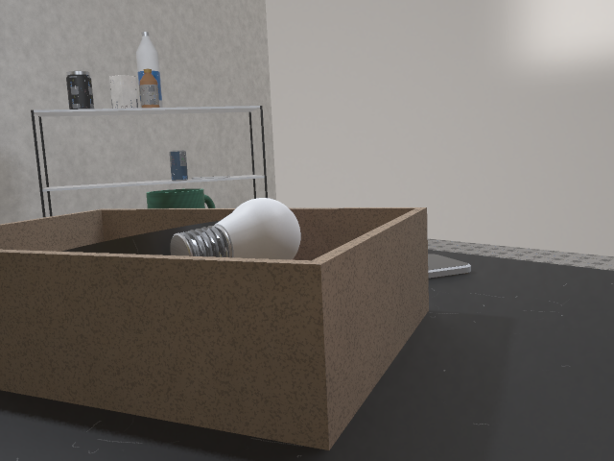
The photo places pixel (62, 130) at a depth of 130.8 inches.
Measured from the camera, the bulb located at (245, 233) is 12.2 inches away.
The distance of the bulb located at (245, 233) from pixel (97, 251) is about 3.6 inches.
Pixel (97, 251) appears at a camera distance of 12.8 inches.
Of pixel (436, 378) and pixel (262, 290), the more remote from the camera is pixel (436, 378).
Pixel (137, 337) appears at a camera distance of 9.8 inches.
